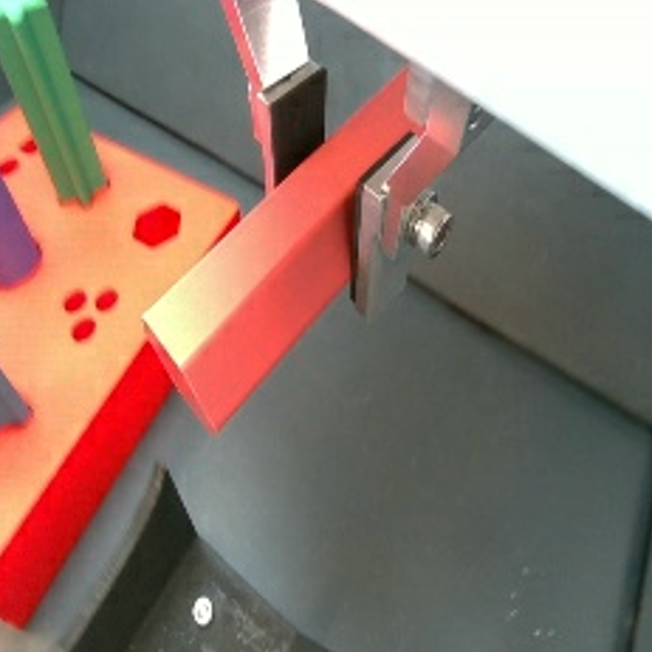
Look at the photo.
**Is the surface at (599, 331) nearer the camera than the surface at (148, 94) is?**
yes

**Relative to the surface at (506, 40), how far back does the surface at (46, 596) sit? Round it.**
about 17 cm

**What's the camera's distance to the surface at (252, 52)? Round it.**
about 12 cm

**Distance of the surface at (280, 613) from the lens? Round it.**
about 24 cm

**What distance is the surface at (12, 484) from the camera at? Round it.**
about 22 cm

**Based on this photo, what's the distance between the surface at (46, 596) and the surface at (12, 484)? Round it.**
about 6 cm

